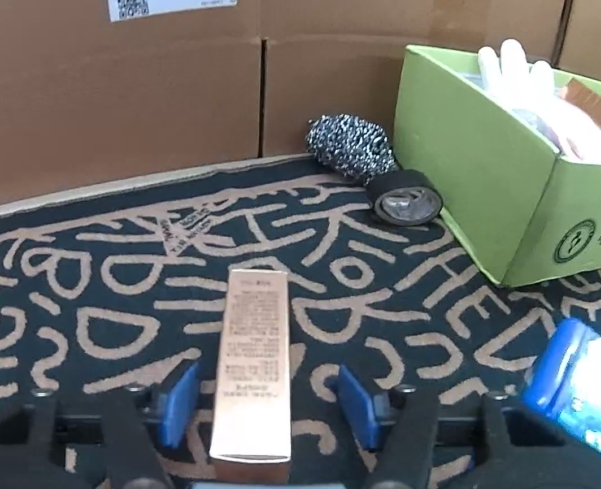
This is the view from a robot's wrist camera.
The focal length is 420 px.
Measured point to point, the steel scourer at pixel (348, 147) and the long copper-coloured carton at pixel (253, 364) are 7.3 inches apart.
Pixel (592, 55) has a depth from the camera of 15.1 inches.
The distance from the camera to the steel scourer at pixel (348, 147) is 11.0 inches.
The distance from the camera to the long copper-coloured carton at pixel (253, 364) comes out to 5.2 inches.
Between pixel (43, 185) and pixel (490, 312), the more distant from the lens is pixel (43, 185).
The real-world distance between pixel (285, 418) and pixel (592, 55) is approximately 20.9 inches.
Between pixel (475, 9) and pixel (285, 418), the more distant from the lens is pixel (475, 9).
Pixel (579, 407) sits 4.0 inches from the camera.
